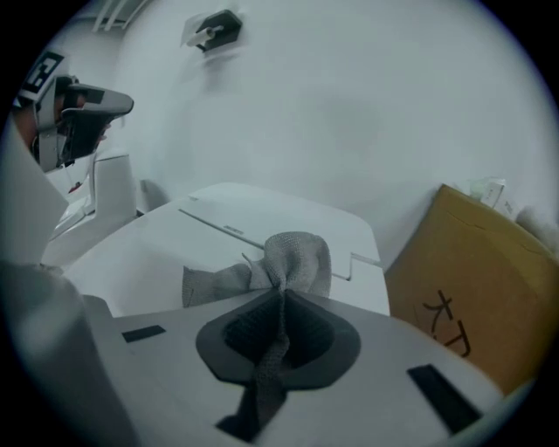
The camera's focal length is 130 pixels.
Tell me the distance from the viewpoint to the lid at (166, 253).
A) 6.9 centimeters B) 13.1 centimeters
B) 13.1 centimeters
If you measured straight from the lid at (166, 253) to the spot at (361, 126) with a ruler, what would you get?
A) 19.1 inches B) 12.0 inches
A) 19.1 inches
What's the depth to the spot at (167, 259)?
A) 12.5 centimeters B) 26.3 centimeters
A) 12.5 centimeters
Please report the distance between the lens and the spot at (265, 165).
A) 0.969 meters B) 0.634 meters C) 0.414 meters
C) 0.414 meters
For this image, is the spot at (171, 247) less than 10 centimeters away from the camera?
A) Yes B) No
B) No
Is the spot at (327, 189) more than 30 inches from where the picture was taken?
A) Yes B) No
B) No
